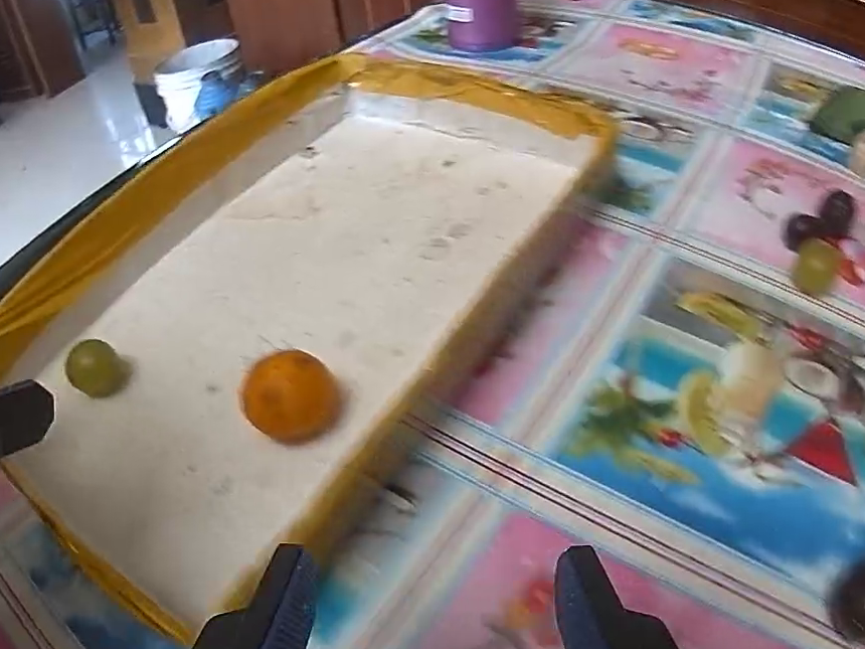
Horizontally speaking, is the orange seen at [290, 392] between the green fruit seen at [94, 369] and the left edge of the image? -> no
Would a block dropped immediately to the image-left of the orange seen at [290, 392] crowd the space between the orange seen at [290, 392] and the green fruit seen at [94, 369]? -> yes
